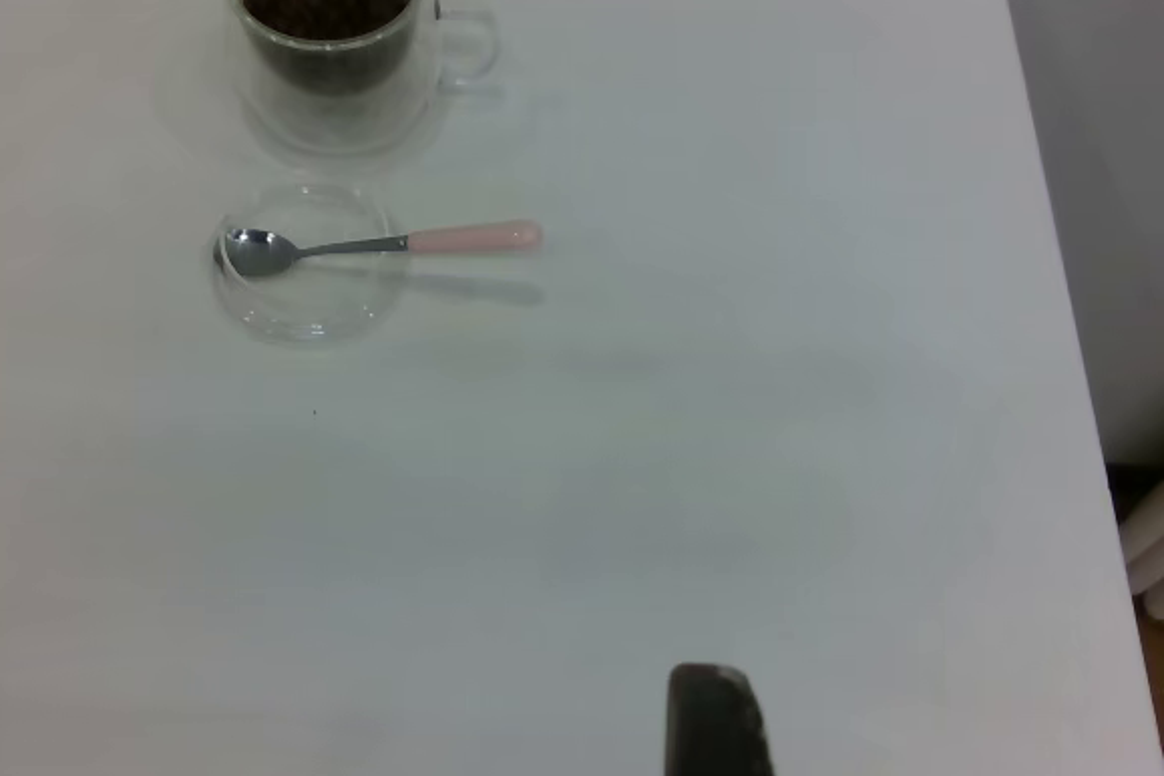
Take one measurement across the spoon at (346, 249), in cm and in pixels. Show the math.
Physical span ~ 13.9 cm
Edge pixels: (226, 252), (537, 245)
Apparent span = sqrt((537 - 226)**2 + (252 - 245)**2) = 311 px
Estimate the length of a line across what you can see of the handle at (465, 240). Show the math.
Physical span ~ 6.1 cm
Edge pixels: (408, 247), (542, 232)
Apparent span = sqrt((542 - 408)**2 + (247 - 232)**2) = 135 px
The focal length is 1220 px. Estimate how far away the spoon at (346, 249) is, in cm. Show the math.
Depth = focal length * physical span / apparent span = 1220 * 13.9 / 311 = 54.5 cm
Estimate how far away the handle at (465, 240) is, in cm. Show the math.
Depth = focal length * physical span / apparent span = 1220 * 6.1 / 135 = 55.1 cm
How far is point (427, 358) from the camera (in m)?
0.526
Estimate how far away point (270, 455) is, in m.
0.501
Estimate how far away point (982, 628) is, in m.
0.479
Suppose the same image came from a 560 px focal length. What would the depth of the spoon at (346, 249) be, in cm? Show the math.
Depth = focal length * physical span / apparent span = 560 * 13.9 / 311 = 25.0 cm
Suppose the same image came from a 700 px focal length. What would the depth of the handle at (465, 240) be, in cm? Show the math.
Depth = focal length * physical span / apparent span = 700 * 6.1 / 135 = 31.6 cm
